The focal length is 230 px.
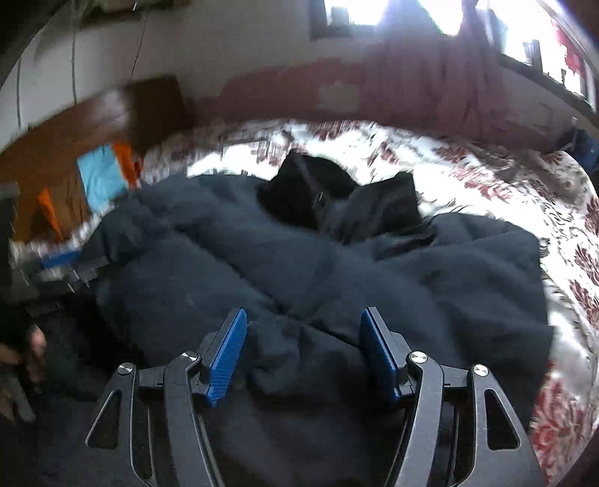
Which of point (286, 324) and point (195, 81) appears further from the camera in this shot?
point (195, 81)

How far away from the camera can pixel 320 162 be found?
0.32 metres

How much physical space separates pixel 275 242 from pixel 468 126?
99.2 centimetres

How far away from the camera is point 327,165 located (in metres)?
0.32

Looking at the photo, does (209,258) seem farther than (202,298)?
Yes

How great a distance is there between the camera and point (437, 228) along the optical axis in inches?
8.08

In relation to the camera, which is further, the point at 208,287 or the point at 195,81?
the point at 195,81

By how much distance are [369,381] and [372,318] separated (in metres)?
0.03

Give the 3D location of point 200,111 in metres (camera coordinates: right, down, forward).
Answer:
(-0.596, -0.828, 1.104)

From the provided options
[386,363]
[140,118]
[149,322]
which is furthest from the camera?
[140,118]

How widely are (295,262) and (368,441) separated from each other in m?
0.12

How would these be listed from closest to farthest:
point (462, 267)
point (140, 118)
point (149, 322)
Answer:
point (149, 322), point (462, 267), point (140, 118)

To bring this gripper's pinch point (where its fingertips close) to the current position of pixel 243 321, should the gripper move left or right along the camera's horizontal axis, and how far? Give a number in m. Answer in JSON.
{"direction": "left", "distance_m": 0.031}

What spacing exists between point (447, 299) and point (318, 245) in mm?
106

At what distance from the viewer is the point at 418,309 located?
5.08 inches

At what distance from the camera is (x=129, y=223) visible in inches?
6.79

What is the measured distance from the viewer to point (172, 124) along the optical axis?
3.290 ft

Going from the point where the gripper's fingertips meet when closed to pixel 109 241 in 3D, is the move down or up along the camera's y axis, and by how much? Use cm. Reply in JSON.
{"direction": "up", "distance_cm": 4.6}

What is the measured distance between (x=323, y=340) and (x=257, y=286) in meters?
0.06

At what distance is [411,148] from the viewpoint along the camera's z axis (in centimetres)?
60.1

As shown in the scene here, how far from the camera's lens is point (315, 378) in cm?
9.9

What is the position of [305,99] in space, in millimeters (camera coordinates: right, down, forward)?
(23, -706, 919)

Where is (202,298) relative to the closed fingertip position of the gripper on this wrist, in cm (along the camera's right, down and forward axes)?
(-6.3, -0.7, 0.6)

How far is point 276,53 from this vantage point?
794 mm

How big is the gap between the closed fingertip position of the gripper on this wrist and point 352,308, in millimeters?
31

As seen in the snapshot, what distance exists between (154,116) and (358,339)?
1.33 m

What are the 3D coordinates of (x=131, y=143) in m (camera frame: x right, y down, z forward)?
(-0.801, -0.512, 0.798)
